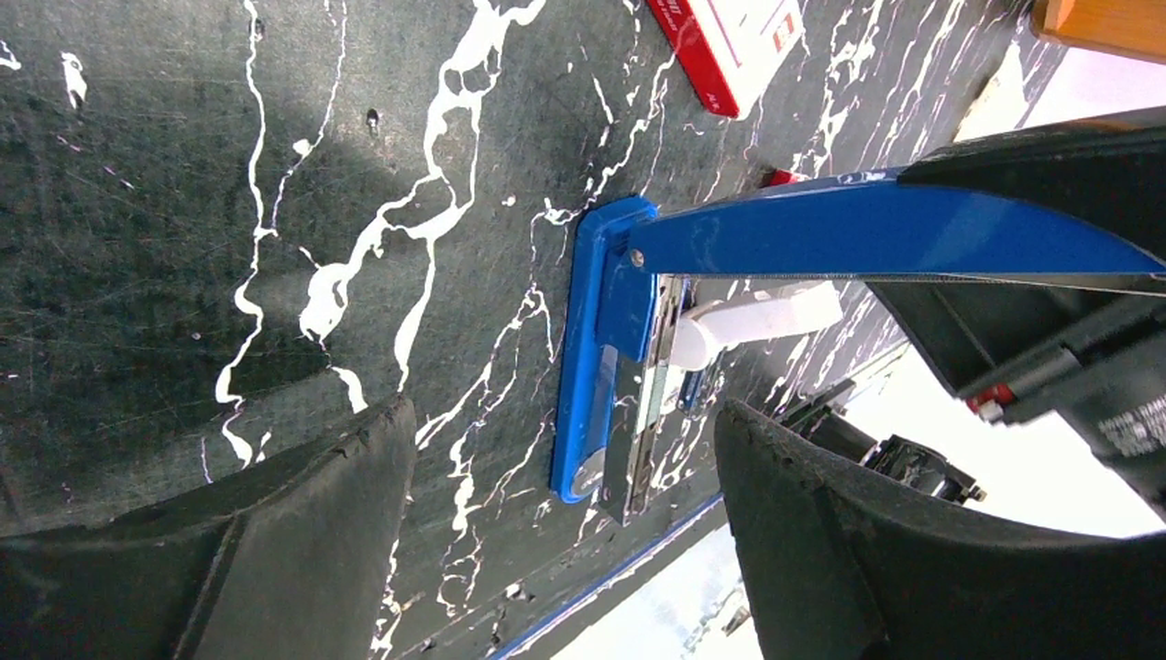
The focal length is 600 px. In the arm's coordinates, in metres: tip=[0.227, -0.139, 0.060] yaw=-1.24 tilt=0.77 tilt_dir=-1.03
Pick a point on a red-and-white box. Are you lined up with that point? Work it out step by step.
Red-and-white box: at (734, 37)
Where the gripper would land if lowered vertically: (449, 315)
Error right in the image ≈ 0.100 m
Error up in the image ≈ 0.062 m
Image right, in the arm's axes = (cos(yaw), sin(yaw)) = (cos(-1.24), sin(-1.24)) = (0.325, -0.946)
Image up, in the arm's axes = (-sin(yaw), cos(yaw)) = (0.946, 0.325)
Move = error right × image right + error up × image up = 0.100 × (0.325, -0.946) + 0.062 × (0.946, 0.325) = (0.091, -0.074) m
Target = tip + move = (0.227, -0.139) + (0.091, -0.074) = (0.318, -0.213) m
Distance to move = √(0.091² + (-0.074)²) = 0.117 m
Lined up (within 0.02 m)? 0.117 ≥ 0.02, so no
